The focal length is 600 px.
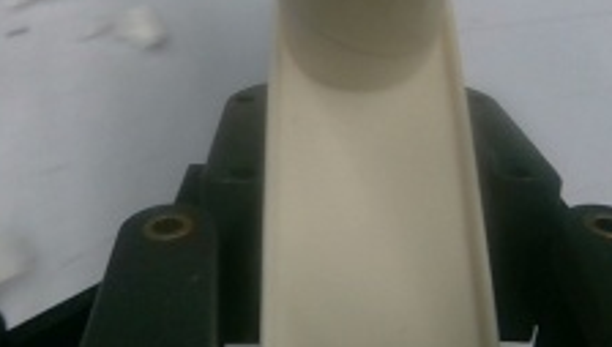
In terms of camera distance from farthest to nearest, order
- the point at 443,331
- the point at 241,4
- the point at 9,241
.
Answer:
the point at 241,4 > the point at 9,241 > the point at 443,331

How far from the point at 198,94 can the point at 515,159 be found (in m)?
0.095

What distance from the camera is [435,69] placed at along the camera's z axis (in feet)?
0.301

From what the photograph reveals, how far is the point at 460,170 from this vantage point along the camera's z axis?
0.082 meters

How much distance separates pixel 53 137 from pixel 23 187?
0.014 metres

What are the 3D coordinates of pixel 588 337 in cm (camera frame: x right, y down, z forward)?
(2.8, 1.6, 6.0)

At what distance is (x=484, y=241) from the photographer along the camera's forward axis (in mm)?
75

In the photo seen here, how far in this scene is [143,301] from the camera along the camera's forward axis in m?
0.062

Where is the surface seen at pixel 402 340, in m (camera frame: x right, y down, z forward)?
(0.011, 0.019, 0.069)

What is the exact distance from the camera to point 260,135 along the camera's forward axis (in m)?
0.092

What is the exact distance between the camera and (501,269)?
3.13 inches

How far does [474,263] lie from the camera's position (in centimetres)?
7.4

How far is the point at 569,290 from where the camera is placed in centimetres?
6.6

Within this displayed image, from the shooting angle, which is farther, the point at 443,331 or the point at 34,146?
the point at 34,146

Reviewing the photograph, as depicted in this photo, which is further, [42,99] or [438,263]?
[42,99]

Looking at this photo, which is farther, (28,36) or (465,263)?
(28,36)

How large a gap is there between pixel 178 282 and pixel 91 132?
9.3cm

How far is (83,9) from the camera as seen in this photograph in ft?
0.524

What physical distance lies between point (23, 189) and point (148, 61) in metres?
0.046

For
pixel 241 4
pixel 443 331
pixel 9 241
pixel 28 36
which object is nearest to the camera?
pixel 443 331

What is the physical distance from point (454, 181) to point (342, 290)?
2.2 cm

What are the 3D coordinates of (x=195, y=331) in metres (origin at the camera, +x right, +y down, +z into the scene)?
(-0.011, 0.015, 0.058)

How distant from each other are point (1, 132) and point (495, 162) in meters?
0.114
